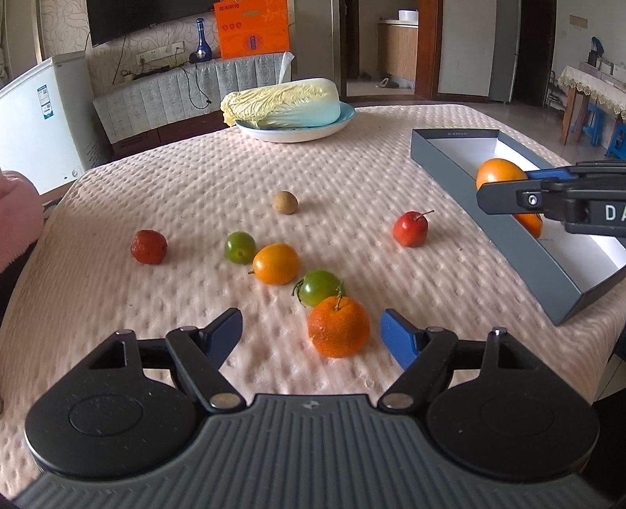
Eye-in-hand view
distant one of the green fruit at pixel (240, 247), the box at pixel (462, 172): The box
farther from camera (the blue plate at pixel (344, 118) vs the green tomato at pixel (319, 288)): The blue plate
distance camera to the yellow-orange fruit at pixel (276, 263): 0.210 m
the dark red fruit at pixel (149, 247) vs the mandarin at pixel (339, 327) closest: The mandarin
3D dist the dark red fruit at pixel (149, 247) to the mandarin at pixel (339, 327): 0.178 m
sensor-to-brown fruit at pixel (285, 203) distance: 0.280 m
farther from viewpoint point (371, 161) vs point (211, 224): Point (371, 161)
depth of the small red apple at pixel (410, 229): 0.234 m
